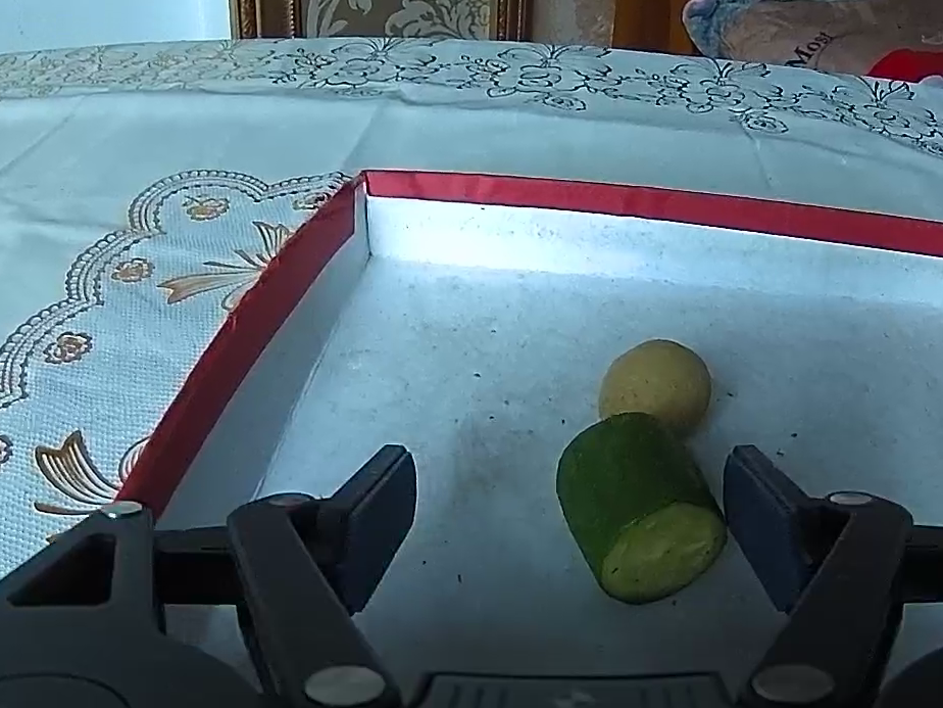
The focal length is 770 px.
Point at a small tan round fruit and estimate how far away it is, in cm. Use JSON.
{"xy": [660, 379], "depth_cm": 20.0}
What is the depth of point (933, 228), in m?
0.269
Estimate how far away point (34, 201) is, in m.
0.303
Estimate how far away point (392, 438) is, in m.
0.201
